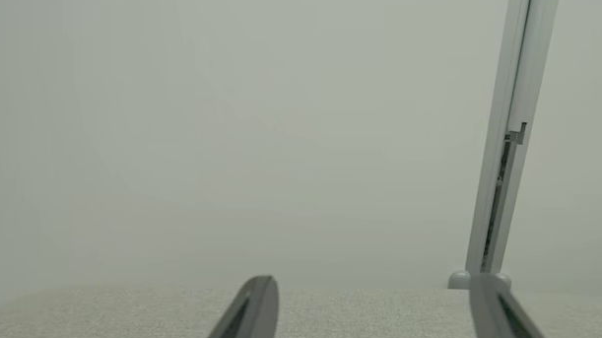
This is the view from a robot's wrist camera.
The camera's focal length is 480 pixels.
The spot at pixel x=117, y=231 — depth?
81.4cm
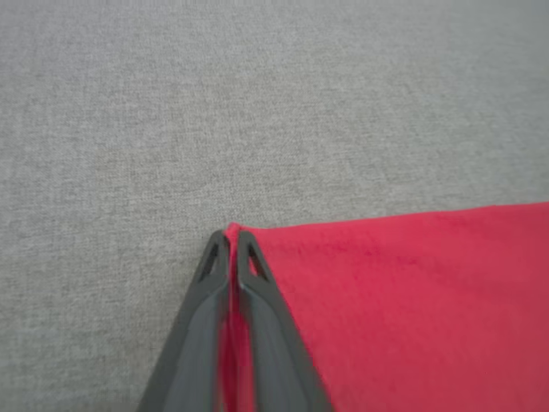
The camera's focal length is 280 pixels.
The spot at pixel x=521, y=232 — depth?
13.1cm
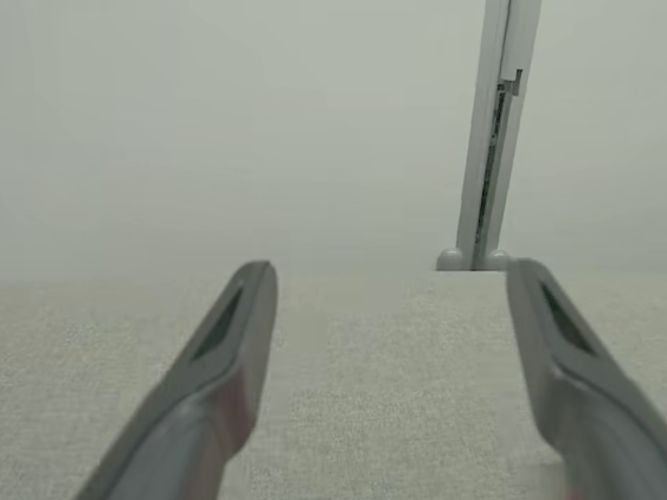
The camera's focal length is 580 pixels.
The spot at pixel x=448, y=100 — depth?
74.6cm
